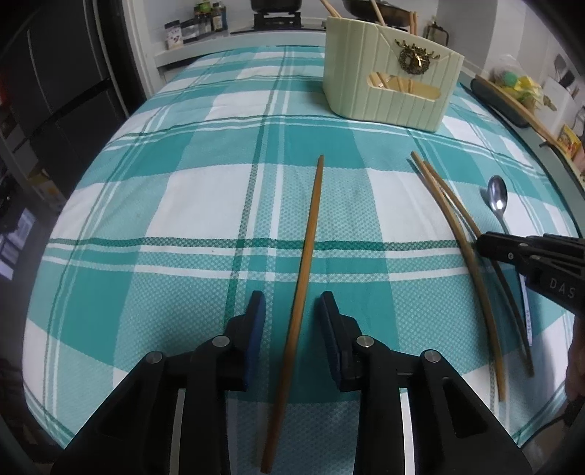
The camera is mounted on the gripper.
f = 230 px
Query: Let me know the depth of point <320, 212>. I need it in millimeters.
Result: Approximately 157 mm.
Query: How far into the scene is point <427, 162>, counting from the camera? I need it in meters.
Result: 0.193 m.
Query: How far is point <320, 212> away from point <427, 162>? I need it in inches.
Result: Just about 5.5 in.
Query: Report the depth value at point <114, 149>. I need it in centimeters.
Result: Around 22.1 cm.
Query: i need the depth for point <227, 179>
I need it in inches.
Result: I'd estimate 6.9 in.
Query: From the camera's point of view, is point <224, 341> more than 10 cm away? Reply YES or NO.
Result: NO.
